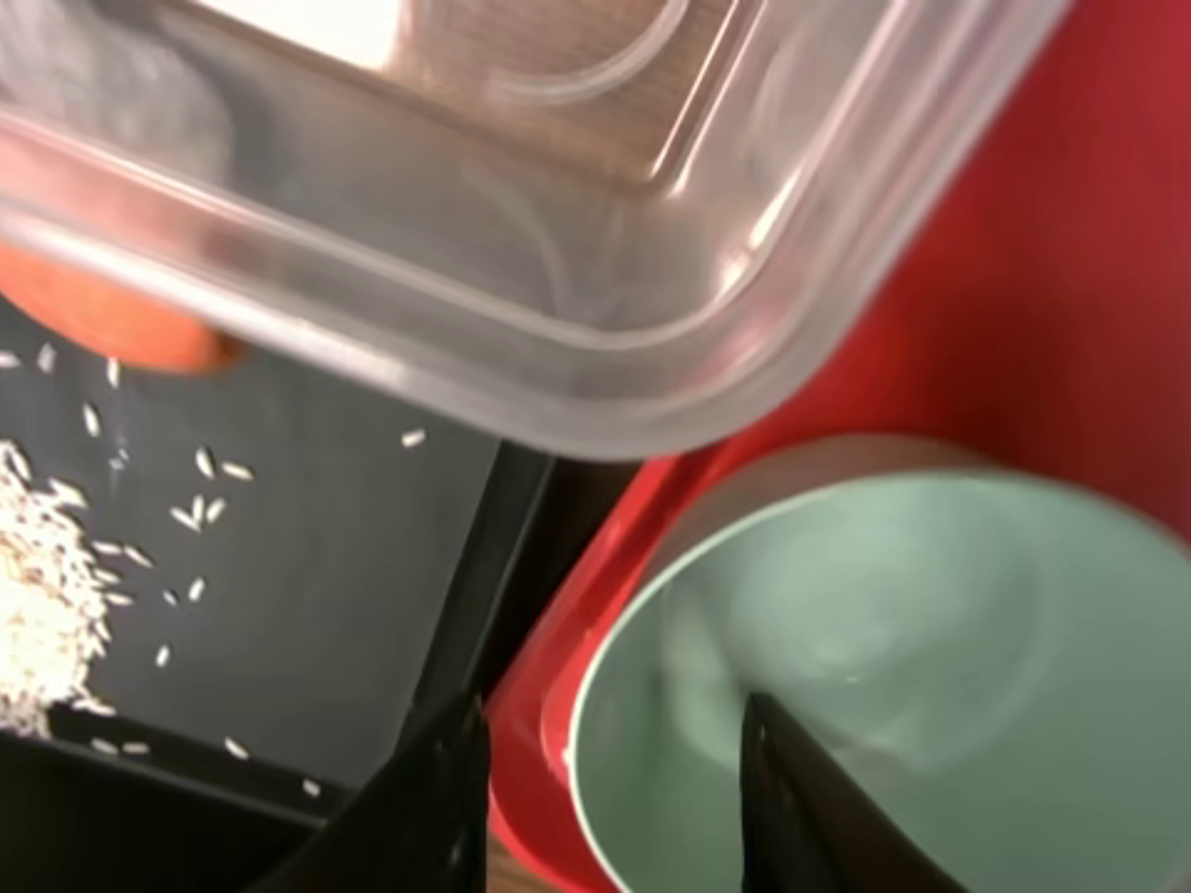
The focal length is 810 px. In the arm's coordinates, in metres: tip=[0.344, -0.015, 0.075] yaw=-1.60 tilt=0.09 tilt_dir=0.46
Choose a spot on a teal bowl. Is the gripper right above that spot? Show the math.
Teal bowl: at (993, 633)
Spot straight below the gripper: (632, 495)
Error right in the image ≈ 0.081 m
Error up in the image ≈ -0.036 m
Image right, in the arm's axes = (cos(yaw), sin(yaw)) = (cos(-1.60), sin(-1.60)) = (-0.029, -1.000)
Image up, in the arm's axes = (-sin(yaw), cos(yaw)) = (1.000, -0.029)
Move = error right * image right + error up * image up = 0.081 * (-0.029, -1.000) + (-0.036) * (1.000, -0.029) = (-0.038, -0.080) m
Goal = tip + move = (0.344, -0.015) + (-0.038, -0.080) = (0.306, -0.095) m
Distance to move = sqrt((-0.038)^2 + (-0.080)^2) = 0.089 m
Lined up (within 0.02 m)? 0.089 >= 0.02, so no
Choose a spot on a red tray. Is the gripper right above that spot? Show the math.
Red tray: at (1125, 326)
Spot straight below the gripper: (632, 495)
Error right in the image ≈ 0.095 m
Error up in the image ≈ 0.033 m
Image right, in the arm's axes = (cos(yaw), sin(yaw)) = (cos(-1.60), sin(-1.60)) = (-0.029, -1.000)
Image up, in the arm's axes = (-sin(yaw), cos(yaw)) = (1.000, -0.029)
Move = error right * image right + error up * image up = 0.095 * (-0.029, -1.000) + 0.033 * (1.000, -0.029) = (0.030, -0.096) m
Goal = tip + move = (0.344, -0.015) + (0.030, -0.096) = (0.374, -0.111) m
Distance to move = sqrt(0.030^2 + (-0.096)^2) = 0.101 m
Lined up (within 0.02 m)? 0.101 >= 0.02, so no
